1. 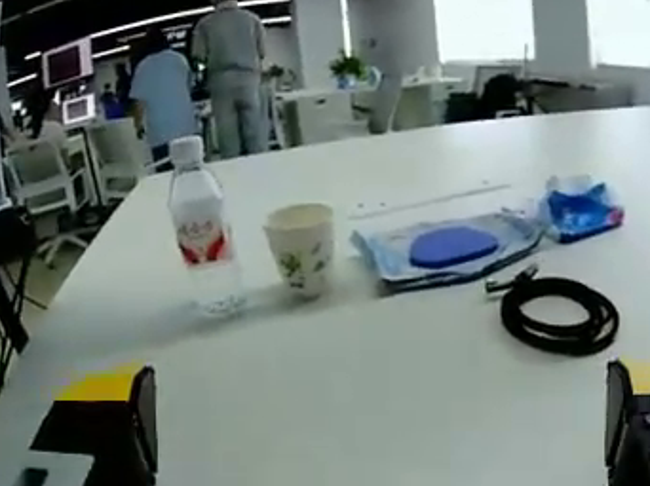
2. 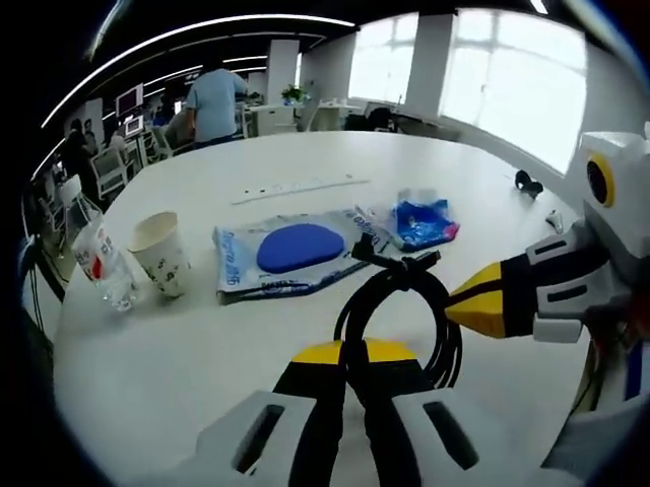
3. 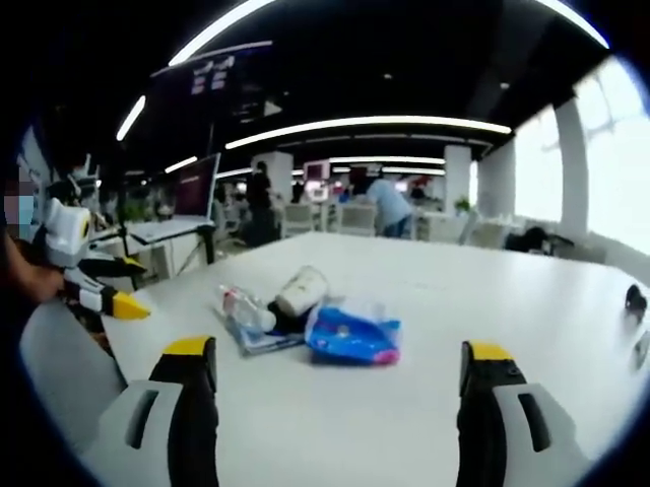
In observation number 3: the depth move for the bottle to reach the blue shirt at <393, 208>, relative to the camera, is farther
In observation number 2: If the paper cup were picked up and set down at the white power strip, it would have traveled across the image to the right.
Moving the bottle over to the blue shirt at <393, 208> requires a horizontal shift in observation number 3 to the right.
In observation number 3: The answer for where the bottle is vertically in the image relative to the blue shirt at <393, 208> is down.
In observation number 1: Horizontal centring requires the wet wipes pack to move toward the left.
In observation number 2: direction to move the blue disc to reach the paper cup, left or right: left
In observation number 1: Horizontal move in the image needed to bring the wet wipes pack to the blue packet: right.
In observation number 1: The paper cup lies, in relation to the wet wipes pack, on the left side of it in the image.
